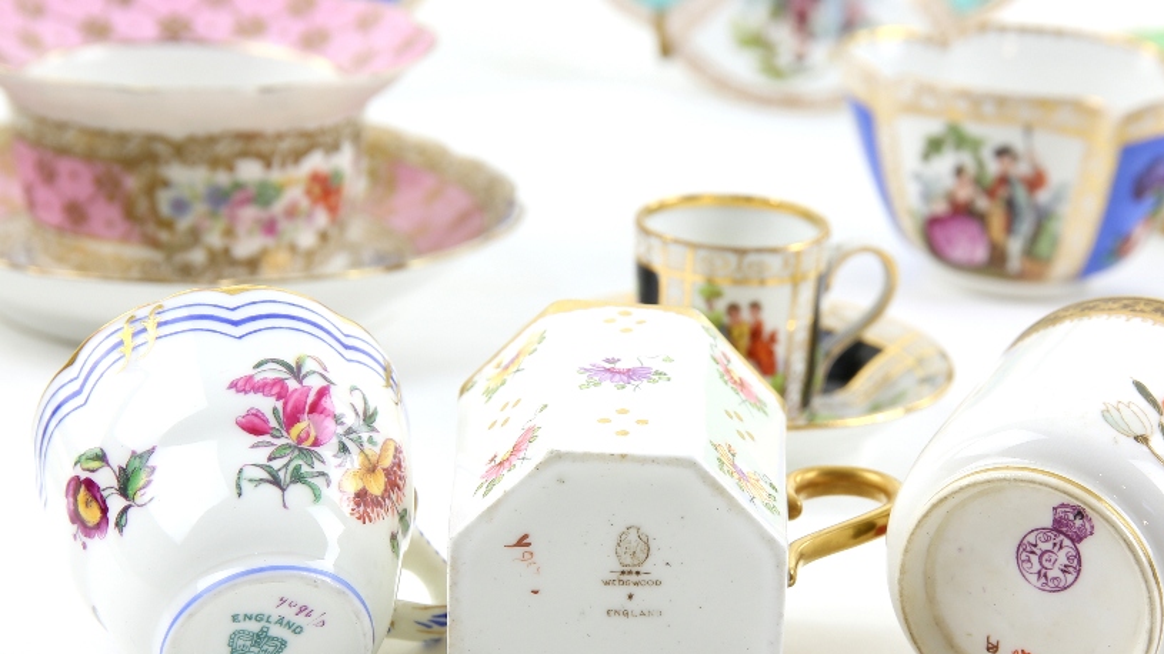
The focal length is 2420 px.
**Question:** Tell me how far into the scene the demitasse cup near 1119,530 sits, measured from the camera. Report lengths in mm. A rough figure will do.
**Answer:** roughly 384mm

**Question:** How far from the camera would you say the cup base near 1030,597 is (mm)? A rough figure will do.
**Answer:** roughly 402mm

